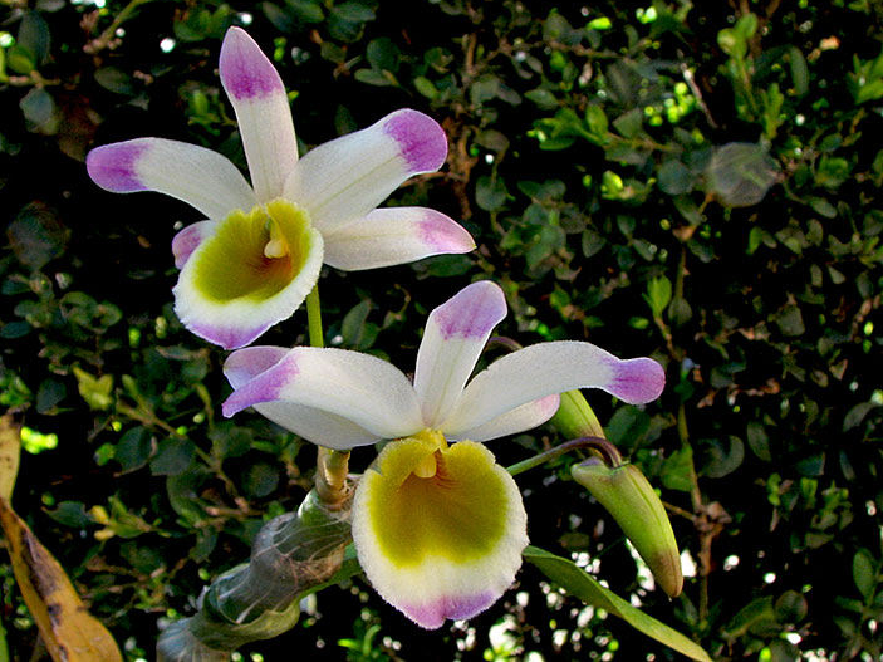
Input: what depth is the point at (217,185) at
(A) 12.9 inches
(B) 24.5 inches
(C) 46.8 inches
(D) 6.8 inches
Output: D
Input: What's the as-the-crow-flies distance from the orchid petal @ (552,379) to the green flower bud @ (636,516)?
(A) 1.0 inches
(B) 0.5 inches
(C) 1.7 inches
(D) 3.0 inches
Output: A
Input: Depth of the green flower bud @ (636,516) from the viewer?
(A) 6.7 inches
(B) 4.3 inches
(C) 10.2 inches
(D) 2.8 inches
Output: A
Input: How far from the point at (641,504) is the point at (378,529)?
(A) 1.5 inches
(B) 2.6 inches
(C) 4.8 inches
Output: A
